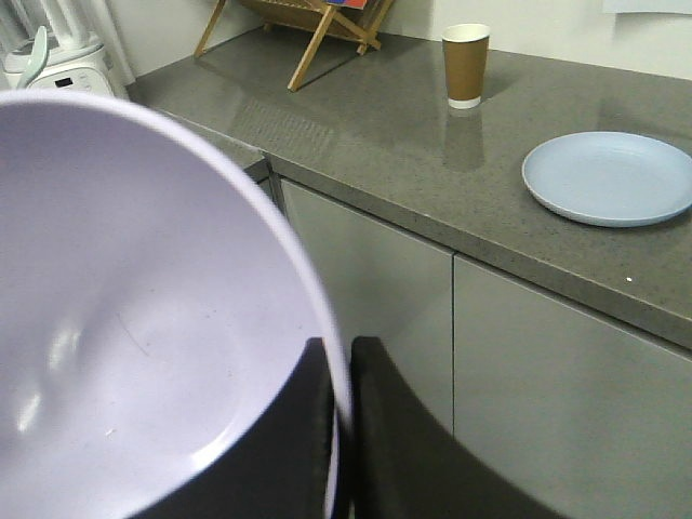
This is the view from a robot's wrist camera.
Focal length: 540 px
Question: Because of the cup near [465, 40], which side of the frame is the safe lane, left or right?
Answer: left

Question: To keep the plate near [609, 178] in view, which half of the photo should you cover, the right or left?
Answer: left

